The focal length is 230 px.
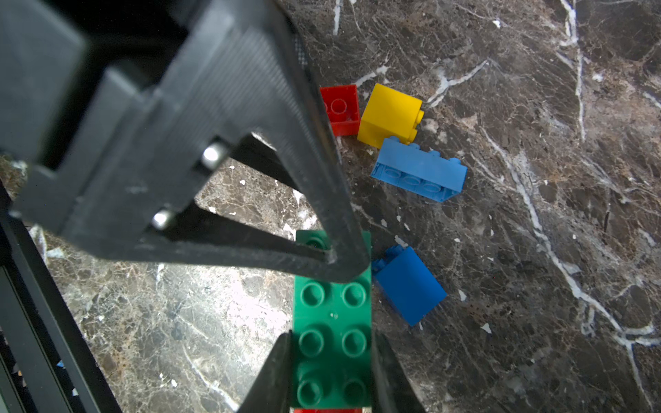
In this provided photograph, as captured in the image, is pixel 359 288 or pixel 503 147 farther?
pixel 503 147

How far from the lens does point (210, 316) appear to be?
0.186 metres

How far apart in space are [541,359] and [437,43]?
0.267m

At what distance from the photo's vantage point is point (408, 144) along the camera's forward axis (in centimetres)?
18.1

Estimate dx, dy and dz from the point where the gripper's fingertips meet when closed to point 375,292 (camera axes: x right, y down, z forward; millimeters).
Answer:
(38, 9, 91)

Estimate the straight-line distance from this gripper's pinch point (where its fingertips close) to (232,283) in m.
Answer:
0.123

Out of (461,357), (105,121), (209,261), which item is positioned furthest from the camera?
(461,357)

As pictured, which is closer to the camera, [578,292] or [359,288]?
[359,288]

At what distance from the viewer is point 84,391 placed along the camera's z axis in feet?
0.586

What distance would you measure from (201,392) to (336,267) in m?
0.176

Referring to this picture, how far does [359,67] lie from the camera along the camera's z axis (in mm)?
220

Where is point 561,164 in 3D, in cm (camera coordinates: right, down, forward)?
(20.3, -3.9, 20.0)

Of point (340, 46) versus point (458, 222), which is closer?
point (458, 222)

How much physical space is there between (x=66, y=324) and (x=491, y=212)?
359 mm

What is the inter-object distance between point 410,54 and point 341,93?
0.291ft

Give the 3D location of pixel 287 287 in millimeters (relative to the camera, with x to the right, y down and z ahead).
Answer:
(-32, 57, 188)

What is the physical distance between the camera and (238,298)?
0.188 m

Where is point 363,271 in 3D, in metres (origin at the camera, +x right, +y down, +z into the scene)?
(0.014, 0.020, 0.086)

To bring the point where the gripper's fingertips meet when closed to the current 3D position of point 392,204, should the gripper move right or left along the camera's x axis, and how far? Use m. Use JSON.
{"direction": "right", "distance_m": 0.055}

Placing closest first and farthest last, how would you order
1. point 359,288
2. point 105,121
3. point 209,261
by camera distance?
point 105,121 < point 209,261 < point 359,288

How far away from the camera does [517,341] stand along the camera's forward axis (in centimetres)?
17.8

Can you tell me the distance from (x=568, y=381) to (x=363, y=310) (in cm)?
20.4

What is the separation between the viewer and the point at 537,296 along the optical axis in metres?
0.183

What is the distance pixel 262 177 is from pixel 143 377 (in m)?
0.173

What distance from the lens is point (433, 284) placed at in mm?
156

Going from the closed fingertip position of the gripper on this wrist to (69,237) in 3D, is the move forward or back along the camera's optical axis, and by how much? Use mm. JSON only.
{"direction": "back", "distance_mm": 46}

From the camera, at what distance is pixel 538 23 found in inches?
8.79
